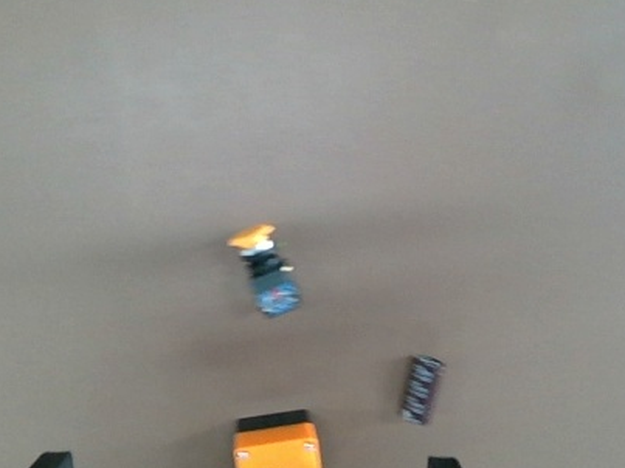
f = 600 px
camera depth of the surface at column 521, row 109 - 562 mm
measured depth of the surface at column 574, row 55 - 560 mm
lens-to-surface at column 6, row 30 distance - 503 mm
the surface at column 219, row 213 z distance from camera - 546 mm
